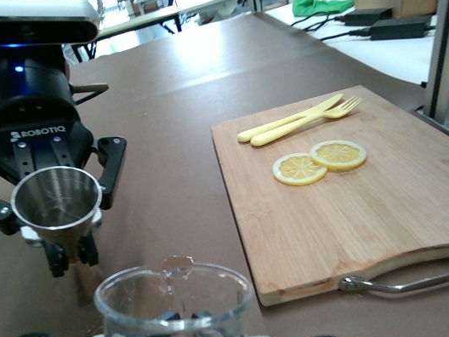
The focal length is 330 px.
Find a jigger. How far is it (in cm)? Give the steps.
Position in the image: (54, 201)
Opposite edges: (26, 176), (91, 226)
Size in the image = √((91 - 26)² + (226 - 176)²) = 82 px
Real size ≈ 4.8 cm
Depth = focal length · real size / size in the image = 330 · 4.8 / 82 = 19.3 cm
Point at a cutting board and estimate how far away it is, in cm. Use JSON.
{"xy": [382, 216], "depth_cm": 27.6}
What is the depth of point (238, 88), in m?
0.673
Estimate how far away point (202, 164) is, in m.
0.456
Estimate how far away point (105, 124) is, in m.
0.691
